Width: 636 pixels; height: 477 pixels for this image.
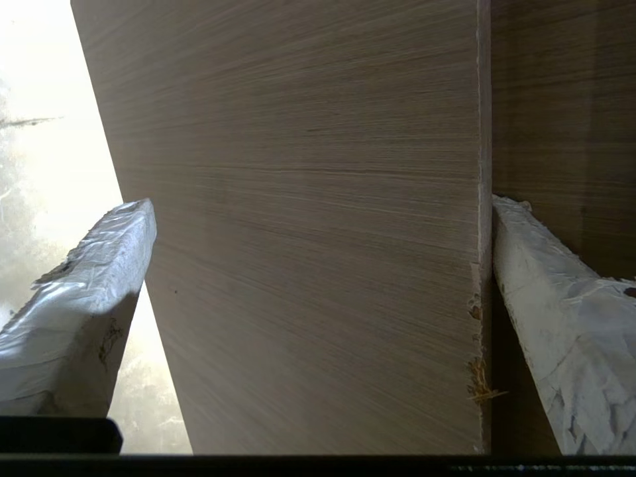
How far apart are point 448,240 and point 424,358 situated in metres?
0.040

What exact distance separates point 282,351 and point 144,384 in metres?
0.467

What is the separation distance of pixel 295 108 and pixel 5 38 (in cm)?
44.8

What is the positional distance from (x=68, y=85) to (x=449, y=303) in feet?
1.637

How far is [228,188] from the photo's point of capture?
0.174 meters

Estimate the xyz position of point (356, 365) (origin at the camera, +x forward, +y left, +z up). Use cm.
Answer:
(15.2, -1.3, -4.5)

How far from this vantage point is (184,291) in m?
0.239

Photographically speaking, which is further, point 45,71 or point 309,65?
point 45,71

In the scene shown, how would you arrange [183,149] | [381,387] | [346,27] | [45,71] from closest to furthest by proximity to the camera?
[346,27]
[381,387]
[183,149]
[45,71]

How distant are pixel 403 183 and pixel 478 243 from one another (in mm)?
24

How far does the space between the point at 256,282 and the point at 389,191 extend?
8.3 cm

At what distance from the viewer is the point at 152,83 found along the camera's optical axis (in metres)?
0.194

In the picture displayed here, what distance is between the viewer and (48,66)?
43.6 cm

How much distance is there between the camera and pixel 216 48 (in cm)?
15.2

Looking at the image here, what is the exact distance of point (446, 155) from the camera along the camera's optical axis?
0.104 m

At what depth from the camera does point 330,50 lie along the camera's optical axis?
116 mm

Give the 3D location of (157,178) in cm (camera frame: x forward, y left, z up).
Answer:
(22.1, 8.6, 3.2)

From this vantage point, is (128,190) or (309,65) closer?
(309,65)

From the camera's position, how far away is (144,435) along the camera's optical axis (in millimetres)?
573

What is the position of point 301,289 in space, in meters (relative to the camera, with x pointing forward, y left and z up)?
(0.160, 0.007, -0.019)

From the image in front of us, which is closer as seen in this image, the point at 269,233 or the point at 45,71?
the point at 269,233

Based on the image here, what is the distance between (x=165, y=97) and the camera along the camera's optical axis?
19.0 cm

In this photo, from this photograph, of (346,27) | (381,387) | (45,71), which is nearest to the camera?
(346,27)
